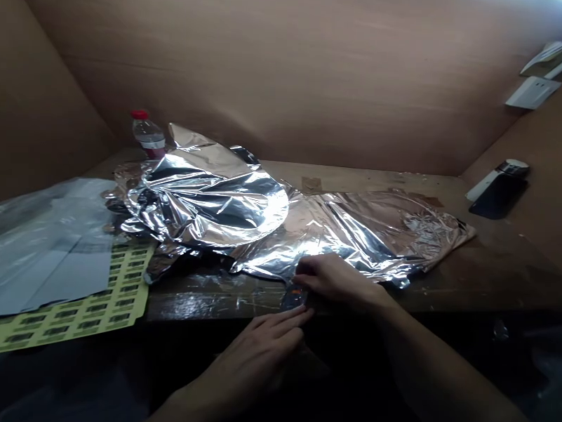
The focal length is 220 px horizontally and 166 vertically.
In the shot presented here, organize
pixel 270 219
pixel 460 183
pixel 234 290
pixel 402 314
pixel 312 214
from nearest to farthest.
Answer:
pixel 402 314 → pixel 234 290 → pixel 270 219 → pixel 312 214 → pixel 460 183

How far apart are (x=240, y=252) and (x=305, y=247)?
12.9 centimetres

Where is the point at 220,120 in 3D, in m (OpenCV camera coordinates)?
(-0.164, -0.331, 0.635)

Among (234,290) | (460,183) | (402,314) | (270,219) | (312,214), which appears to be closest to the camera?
(402,314)

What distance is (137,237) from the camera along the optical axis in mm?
492

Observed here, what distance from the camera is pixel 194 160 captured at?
21.42 inches

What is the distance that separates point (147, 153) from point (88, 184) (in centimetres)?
18.0

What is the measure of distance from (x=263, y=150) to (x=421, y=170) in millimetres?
572

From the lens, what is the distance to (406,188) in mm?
669

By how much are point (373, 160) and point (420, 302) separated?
57.3 centimetres

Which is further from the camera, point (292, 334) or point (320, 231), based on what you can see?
point (320, 231)

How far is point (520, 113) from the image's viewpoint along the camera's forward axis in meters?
0.49

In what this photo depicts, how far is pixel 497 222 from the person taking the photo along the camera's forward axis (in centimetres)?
54.8

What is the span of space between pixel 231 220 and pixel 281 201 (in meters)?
0.12

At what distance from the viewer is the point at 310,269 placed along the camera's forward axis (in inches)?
14.66

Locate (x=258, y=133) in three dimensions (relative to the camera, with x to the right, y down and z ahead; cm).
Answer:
(-6.2, -30.3, 65.8)

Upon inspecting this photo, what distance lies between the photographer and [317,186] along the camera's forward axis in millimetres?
651

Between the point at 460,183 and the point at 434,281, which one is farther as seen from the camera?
the point at 460,183

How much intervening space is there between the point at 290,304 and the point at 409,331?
0.18 meters

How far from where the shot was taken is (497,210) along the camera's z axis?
549 mm

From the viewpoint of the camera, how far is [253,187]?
0.51 m

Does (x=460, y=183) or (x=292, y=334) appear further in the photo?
(x=460, y=183)

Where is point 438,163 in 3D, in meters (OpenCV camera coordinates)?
(0.561, -0.227, 0.688)
